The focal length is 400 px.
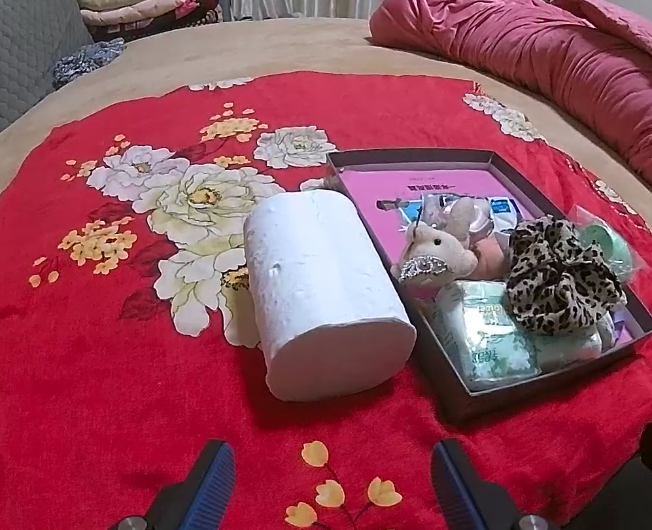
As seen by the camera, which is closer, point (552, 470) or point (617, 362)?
point (552, 470)

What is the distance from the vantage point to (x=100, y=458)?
20.5 cm

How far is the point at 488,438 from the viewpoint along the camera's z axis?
221 mm

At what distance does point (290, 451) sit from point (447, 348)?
0.384 feet

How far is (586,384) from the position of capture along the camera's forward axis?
0.246m

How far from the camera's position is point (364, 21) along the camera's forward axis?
150.7 centimetres

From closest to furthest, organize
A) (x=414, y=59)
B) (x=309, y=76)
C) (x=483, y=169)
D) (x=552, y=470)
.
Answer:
(x=552, y=470) → (x=483, y=169) → (x=309, y=76) → (x=414, y=59)

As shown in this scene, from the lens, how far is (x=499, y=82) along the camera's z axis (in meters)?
0.916

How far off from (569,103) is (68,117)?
110.8 cm

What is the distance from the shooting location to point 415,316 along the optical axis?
0.864 ft

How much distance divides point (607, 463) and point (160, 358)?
1.085 ft

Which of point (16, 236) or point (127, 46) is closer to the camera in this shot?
point (16, 236)

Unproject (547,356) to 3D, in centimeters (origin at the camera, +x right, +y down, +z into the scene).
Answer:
(14.7, 5.5, 23.2)

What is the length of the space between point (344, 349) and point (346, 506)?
0.090 metres

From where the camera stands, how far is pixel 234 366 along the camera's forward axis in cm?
26.3

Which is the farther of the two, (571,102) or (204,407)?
(571,102)

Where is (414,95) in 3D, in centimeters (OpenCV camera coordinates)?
(15.8, -32.2, 69.0)

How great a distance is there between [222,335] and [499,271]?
0.219 m

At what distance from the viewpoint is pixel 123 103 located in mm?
650

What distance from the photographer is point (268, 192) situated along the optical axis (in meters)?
0.429

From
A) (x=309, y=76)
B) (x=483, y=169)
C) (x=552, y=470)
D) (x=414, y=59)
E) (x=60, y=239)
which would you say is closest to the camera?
(x=552, y=470)

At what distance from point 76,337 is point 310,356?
204 millimetres

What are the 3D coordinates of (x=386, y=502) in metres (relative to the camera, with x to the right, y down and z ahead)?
(0.035, 0.133, 0.196)
